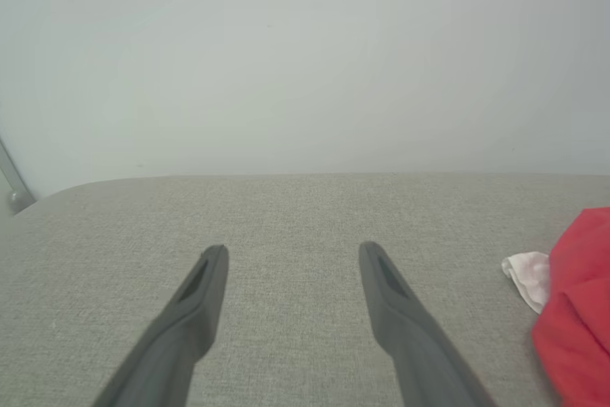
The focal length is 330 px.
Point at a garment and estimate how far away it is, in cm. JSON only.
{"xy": [525, 266], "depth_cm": 22.6}
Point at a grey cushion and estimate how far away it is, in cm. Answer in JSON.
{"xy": [5, 340], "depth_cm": 21.4}
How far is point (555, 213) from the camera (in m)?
0.31
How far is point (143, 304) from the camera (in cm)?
23.2
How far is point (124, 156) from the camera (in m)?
0.64
